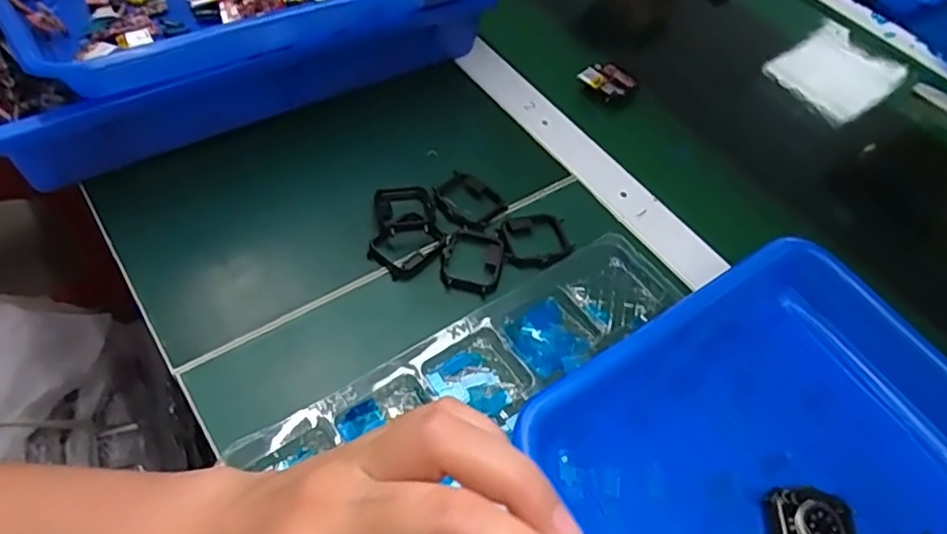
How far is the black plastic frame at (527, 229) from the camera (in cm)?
41.2
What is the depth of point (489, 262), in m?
0.387
